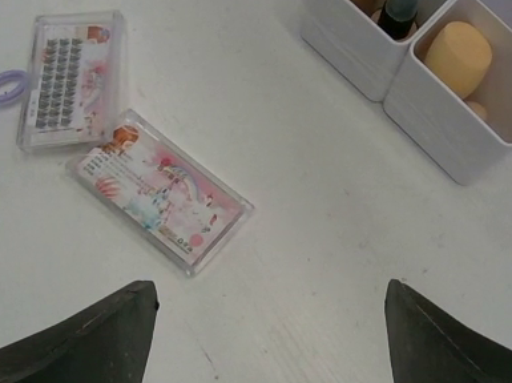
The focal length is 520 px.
If a box is put right beside the tan-orange sponge on its right-hand side in the picture, is it horizontally closer to the packets at pixel (161, 190) than the tan-orange sponge is? Answer: No
Which way should a wrist camera swing, right or left, to re-center its view from the packets at pixel (161, 190) to the tan-orange sponge? Answer: Right
Turn the image a quarter turn anticlockwise: which of the tan-orange sponge or the packets at pixel (161, 190) is then nearer the left-hand edge? Answer: The tan-orange sponge
